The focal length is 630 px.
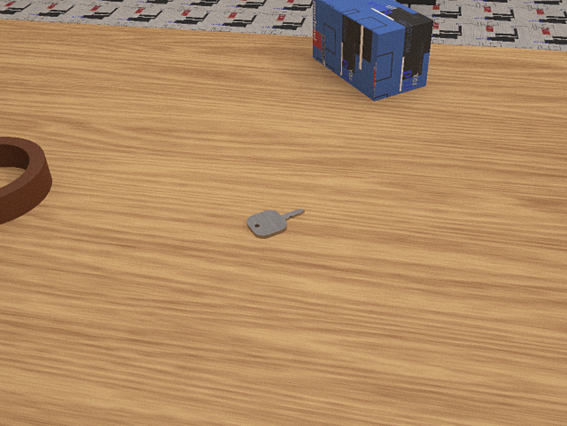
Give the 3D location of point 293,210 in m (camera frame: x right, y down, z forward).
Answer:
(0.008, -0.002, 0.496)

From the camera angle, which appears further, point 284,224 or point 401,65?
point 401,65

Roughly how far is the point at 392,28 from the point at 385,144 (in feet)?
0.385

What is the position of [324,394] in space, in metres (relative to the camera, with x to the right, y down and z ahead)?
(0.024, 0.105, 0.364)

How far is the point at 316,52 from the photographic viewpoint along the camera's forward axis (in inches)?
28.05

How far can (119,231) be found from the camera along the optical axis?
1.597 ft

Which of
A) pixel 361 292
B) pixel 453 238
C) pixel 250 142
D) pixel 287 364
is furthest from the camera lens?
pixel 250 142

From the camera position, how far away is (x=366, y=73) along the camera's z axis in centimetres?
63.4

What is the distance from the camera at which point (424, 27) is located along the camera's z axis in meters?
0.617

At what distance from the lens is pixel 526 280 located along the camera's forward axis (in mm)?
432

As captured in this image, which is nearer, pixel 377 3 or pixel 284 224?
pixel 284 224

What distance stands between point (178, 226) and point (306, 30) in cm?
212.6

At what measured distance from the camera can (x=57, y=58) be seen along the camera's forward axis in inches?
29.34

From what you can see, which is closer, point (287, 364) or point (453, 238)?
point (287, 364)

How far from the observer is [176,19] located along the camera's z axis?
261.5 cm

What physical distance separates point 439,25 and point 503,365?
91.16 inches

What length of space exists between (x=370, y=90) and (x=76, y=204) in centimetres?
30.8

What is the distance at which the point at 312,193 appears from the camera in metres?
0.519

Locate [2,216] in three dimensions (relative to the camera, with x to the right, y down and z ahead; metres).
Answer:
(-0.221, 0.003, 0.495)

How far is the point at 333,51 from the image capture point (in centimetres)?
67.8

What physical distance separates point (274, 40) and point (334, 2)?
0.124 meters

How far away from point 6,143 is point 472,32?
2.199 meters

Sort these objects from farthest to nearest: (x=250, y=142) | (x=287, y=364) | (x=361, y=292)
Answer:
(x=250, y=142) > (x=361, y=292) > (x=287, y=364)
